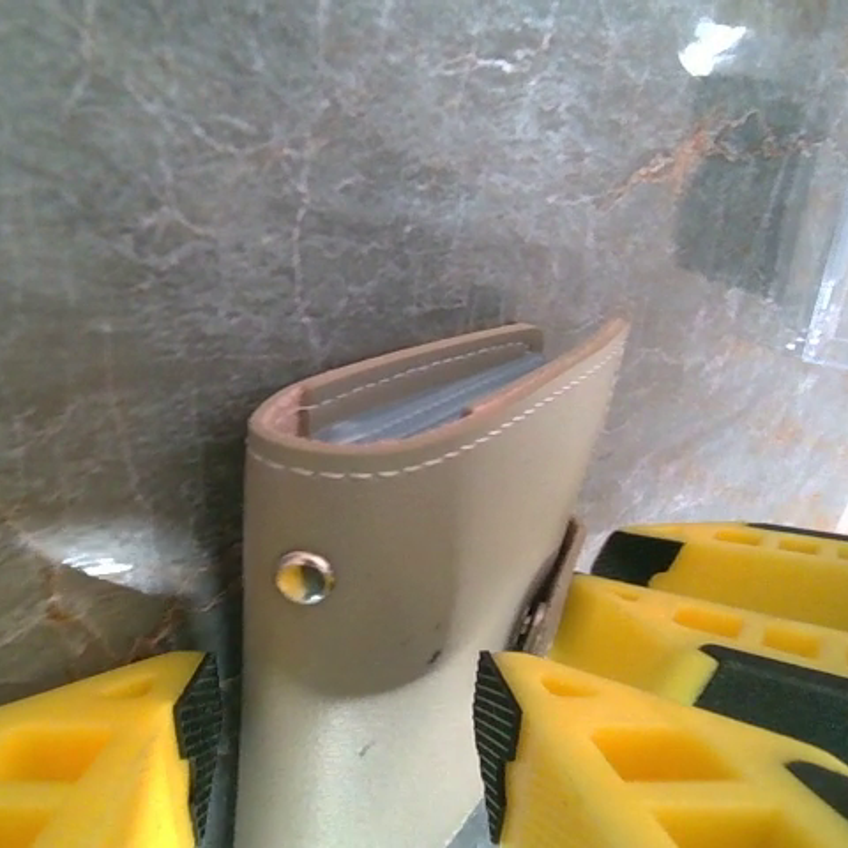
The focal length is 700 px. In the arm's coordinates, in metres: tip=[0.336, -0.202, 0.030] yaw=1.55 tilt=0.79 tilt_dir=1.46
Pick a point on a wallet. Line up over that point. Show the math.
Wallet: pixel (343, 725)
Spot straight below the gripper: (346, 682)
Gap right in the picture ≈ -0.003 m
Gap up in the picture ≈ -0.003 m
Picture right, in the arm's axes = (cos(yaw), sin(yaw)) = (cos(1.55), sin(1.55)) = (0.021, 1.000)
Picture up, in the arm's axes = (-sin(yaw), cos(yaw)) = (-1.000, 0.021)
Move = gap right × picture right + gap up × picture up = -0.003 × (0.021, 1.000) + (-0.003) × (-1.000, 0.021) = (0.003, -0.003) m
New position = tip + move = (0.336, -0.202) + (0.003, -0.003) = (0.339, -0.205) m
Distance to move = √(0.003² + (-0.003)²) = 0.004 m
Lined up already (within 0.02 m)? 0.004 < 0.02, so yes
